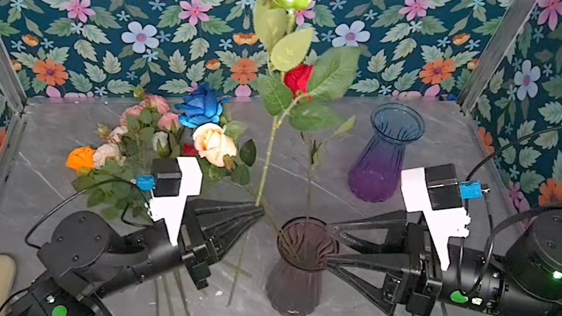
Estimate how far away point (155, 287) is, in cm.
90.7
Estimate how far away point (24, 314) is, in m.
0.490
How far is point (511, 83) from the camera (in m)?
1.091
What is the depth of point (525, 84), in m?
1.042
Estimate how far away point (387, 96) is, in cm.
125.5
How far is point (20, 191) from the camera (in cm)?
105.8
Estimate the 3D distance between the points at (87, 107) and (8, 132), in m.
0.216
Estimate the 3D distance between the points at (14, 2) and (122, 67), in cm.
27.8
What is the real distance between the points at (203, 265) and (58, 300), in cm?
15.8
